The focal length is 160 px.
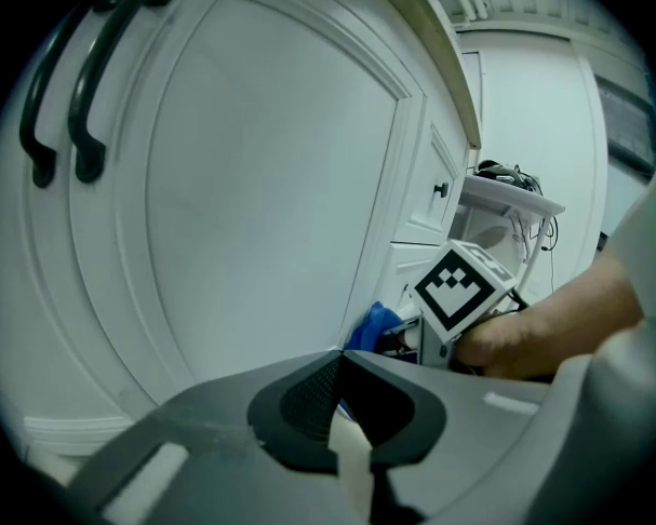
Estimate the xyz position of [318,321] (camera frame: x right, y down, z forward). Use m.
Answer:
(-0.012, 0.070, 0.186)

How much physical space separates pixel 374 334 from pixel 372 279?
0.073m

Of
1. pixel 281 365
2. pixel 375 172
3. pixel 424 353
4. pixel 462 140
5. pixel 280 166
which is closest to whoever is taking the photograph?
pixel 281 365

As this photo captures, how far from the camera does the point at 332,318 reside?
0.657ft

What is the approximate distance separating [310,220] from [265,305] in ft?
0.267

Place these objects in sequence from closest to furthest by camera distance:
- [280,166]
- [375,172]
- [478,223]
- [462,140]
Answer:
[280,166]
[375,172]
[462,140]
[478,223]

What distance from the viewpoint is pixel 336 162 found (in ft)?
0.397

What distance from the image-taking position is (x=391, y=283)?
10.21 inches

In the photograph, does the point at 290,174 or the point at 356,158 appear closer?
the point at 290,174

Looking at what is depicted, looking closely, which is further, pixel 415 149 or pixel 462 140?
pixel 462 140

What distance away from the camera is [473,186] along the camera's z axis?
51.3cm

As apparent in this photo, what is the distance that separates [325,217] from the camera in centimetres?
13.7

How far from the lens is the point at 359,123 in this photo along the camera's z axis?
116 millimetres

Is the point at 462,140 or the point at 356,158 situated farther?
the point at 462,140

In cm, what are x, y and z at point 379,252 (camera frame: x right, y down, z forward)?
(6.6, -1.3, 20.2)

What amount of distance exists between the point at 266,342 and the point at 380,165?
21.6cm

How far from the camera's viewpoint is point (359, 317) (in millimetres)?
232

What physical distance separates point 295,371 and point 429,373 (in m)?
0.068

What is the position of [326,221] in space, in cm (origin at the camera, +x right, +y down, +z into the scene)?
(-0.1, -3.5, 14.0)

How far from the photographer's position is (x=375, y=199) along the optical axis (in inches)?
6.48

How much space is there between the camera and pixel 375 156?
0.141 m

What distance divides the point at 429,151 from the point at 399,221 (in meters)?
0.127

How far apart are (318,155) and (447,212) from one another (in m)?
0.396
